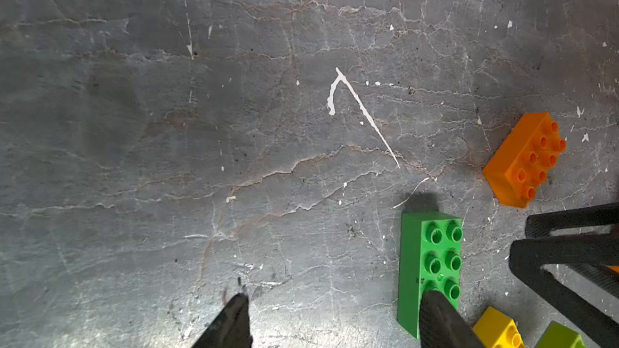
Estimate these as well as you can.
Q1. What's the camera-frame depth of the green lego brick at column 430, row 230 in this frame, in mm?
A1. roughly 180 millimeters

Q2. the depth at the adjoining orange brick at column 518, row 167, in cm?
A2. roughly 21.6 centimeters

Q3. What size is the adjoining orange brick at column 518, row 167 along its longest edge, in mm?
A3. roughly 66 millimeters

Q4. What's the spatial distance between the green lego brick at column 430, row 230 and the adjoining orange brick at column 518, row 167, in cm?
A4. roughly 8.4 centimeters

